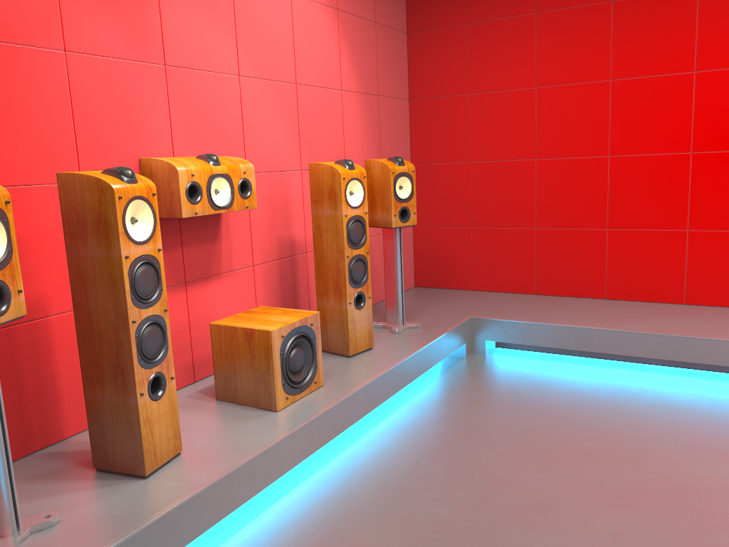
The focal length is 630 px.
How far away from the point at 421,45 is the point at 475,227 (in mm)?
1460

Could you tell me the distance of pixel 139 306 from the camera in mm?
2097

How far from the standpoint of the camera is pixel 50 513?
75.6 inches

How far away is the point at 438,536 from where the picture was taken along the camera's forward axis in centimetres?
218

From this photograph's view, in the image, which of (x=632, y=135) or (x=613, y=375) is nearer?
(x=613, y=375)

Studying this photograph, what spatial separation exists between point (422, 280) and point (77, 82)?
325 centimetres

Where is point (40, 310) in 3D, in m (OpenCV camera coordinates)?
(-1.22, 0.14, 2.39)

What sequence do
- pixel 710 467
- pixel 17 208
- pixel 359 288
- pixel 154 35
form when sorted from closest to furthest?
pixel 17 208, pixel 710 467, pixel 154 35, pixel 359 288

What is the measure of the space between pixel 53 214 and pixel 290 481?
141cm

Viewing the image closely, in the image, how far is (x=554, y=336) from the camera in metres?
3.90

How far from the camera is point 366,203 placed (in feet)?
11.1

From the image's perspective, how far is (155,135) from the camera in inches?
111

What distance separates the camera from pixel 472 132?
15.6 ft

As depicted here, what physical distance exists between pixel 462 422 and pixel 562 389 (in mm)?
720

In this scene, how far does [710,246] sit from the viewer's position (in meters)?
4.09

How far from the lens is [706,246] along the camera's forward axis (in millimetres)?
4105

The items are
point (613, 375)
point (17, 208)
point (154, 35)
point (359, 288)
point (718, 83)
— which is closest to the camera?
point (17, 208)

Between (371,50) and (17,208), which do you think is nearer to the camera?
(17,208)

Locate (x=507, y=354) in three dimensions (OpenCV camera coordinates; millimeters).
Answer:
(938, 531, 4147)

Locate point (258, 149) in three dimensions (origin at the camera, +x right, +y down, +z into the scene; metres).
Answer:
(-0.58, -0.67, 3.43)

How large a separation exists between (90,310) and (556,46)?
3593 mm

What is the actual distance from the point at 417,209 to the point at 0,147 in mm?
3339
